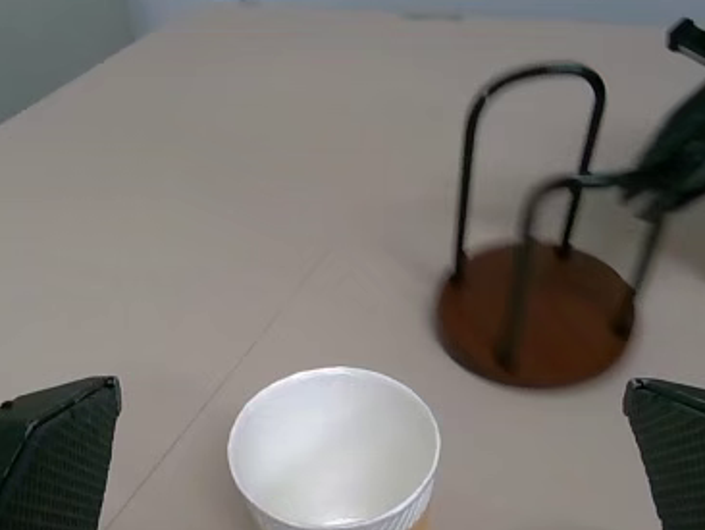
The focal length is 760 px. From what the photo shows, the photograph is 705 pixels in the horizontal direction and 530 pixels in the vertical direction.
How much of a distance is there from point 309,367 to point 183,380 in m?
0.068

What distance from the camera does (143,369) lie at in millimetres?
408

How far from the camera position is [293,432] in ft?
0.908

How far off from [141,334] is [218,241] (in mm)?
94

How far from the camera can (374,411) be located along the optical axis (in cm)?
27.6

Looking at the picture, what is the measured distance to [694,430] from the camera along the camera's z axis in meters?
0.089

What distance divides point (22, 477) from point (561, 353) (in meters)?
0.343

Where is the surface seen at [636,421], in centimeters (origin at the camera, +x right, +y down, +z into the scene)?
(3.8, 2.1, 10.5)

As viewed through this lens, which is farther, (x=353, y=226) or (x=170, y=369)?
(x=353, y=226)

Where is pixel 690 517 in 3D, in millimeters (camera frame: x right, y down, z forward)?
(39, 29, 89)

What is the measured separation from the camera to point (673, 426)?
0.308 ft

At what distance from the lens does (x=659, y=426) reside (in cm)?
9.8

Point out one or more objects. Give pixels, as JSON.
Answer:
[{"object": "wire cup holder", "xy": [534, 309]}]

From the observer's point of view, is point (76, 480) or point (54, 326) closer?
point (76, 480)

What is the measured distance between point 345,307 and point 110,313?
0.142 metres

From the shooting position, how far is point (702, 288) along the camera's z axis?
0.427 metres

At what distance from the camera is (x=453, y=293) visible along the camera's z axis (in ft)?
1.391

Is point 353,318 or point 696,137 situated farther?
point 353,318
